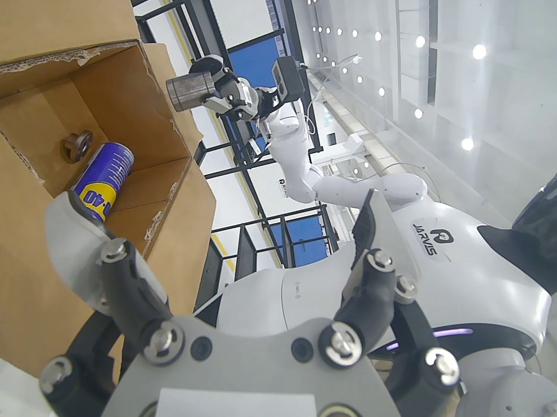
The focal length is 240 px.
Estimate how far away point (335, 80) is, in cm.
654.0
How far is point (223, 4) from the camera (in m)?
2.525
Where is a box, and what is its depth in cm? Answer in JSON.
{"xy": [52, 59], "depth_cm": 22.1}
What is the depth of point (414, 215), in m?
0.463
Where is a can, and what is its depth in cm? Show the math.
Pixel: (99, 186)
Opposite edges: (84, 169), (120, 187)
Apparent span = √((120 - 84)² + (187 - 169)²) = 40 px
True span ≈ 6.0 cm
Distance = focal length · true span / apparent span = 240 · 6.0 / 40 = 36.0 cm
